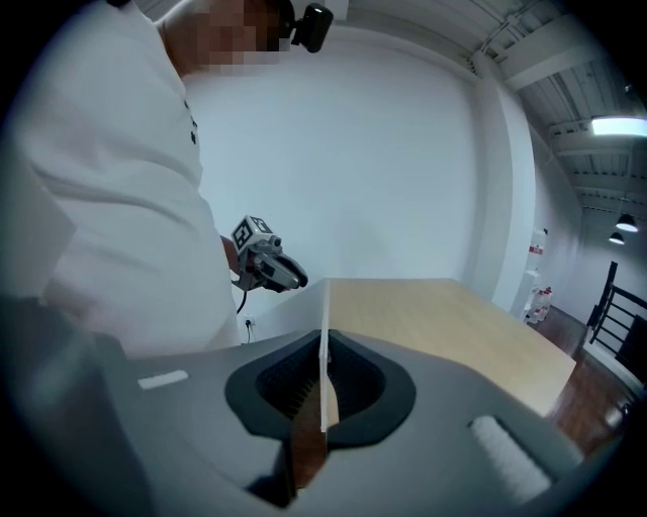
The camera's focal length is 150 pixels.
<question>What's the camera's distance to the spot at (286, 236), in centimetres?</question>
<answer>91.3 cm</answer>
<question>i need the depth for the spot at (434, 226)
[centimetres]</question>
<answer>86.1 cm</answer>
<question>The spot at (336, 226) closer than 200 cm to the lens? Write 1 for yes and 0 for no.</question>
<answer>1</answer>
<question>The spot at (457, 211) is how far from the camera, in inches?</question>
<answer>32.2 in</answer>
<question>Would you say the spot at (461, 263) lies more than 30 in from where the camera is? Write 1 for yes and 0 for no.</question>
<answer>1</answer>
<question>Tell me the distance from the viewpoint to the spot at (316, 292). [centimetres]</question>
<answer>102.6 cm</answer>
